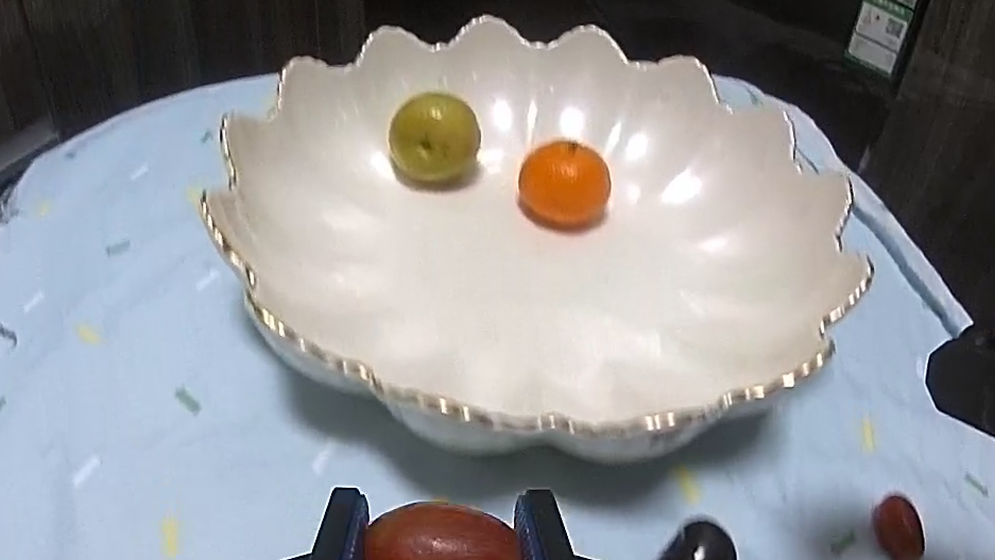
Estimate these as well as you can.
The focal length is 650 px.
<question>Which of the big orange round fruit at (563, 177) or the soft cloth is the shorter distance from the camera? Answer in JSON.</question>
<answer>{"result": "soft cloth"}</answer>
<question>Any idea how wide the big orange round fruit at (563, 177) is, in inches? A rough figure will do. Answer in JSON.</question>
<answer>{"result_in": 2}</answer>
